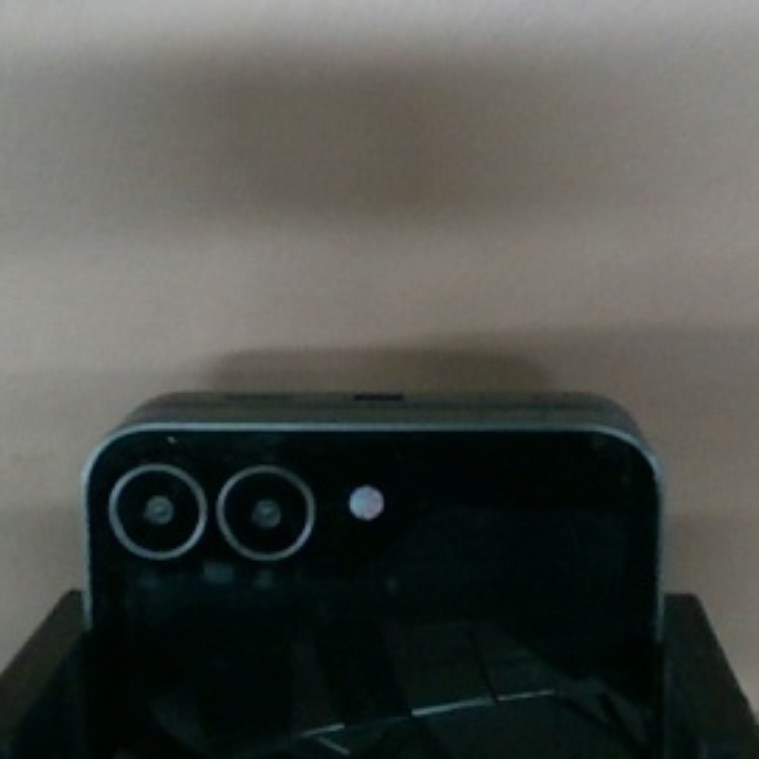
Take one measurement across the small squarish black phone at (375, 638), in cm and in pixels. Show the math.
Physical span: about 6.9 cm
Endpoints: (91, 638), (656, 638)
Apparent span = 656 - 91 = 565 px
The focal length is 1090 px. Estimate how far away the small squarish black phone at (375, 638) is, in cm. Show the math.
Depth = focal length * physical span / apparent span = 1090 * 6.9 / 565 = 13.3 cm
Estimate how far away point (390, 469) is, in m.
0.131
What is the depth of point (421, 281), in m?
0.171
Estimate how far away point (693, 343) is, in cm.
17.4
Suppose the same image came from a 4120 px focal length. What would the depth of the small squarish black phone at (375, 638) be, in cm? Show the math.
Depth = focal length * physical span / apparent span = 4120 * 6.9 / 565 = 50.3 cm
